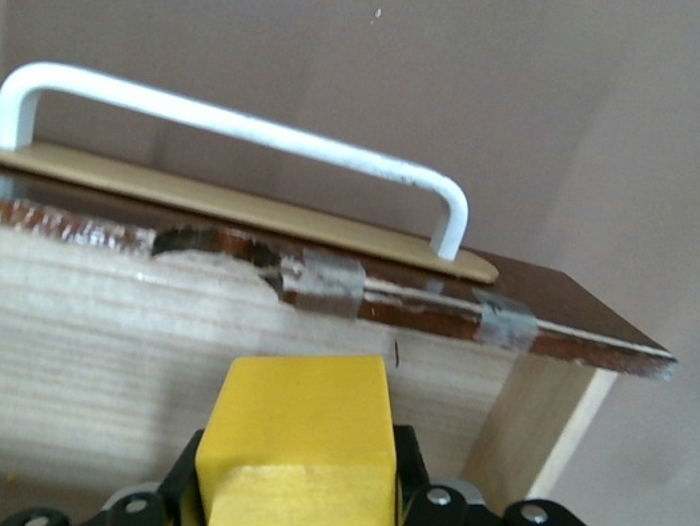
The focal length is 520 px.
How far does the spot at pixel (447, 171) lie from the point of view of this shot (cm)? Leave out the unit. 34.0
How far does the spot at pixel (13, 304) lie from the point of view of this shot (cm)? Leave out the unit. 21.8
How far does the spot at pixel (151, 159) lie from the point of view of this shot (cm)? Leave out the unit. 31.6
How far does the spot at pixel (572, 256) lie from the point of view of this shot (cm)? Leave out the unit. 37.7
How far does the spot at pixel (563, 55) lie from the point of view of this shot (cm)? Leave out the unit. 31.7
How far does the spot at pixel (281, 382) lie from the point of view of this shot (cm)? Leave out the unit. 15.8
